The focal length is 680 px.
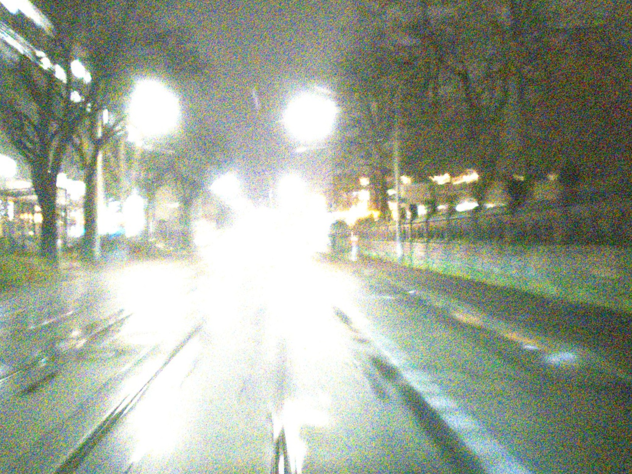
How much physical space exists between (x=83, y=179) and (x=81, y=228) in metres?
6.79

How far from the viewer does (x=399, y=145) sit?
35.3 metres

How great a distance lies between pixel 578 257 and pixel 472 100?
1506cm

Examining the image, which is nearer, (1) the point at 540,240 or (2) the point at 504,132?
(1) the point at 540,240

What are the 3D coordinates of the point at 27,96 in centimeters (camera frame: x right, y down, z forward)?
(-1229, -571, 2848)

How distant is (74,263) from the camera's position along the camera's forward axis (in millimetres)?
33006

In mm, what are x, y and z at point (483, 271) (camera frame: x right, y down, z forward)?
(5351, 1042, 21896)

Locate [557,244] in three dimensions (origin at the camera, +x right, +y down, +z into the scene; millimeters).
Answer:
(5683, 167, 16151)

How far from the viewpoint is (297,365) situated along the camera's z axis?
802 cm

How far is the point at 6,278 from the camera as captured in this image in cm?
2064

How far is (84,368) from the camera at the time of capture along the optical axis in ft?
25.4

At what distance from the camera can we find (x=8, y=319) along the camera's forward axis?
12358 millimetres

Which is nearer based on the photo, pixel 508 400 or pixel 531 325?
pixel 508 400

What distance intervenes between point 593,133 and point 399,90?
17540 millimetres

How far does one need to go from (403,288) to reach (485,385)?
13020mm

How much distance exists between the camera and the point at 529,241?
1791cm

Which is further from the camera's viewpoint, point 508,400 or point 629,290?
point 629,290

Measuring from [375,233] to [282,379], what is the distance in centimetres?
3896

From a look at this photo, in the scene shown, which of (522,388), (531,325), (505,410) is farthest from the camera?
(531,325)

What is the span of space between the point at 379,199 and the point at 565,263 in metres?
46.9

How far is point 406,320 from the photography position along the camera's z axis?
40.8ft

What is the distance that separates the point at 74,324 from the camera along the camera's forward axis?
38.4 feet

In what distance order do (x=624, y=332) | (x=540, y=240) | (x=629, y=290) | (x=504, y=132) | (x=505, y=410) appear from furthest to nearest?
(x=504, y=132), (x=540, y=240), (x=629, y=290), (x=624, y=332), (x=505, y=410)
